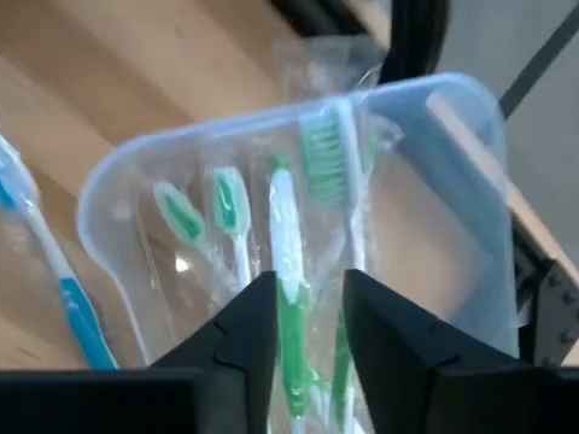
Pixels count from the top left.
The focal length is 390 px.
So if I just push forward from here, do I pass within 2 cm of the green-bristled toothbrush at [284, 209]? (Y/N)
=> Y.
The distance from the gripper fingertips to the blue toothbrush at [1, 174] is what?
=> 12.4 cm away.
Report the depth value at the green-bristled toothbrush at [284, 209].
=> It's roughly 16.6 cm from the lens.
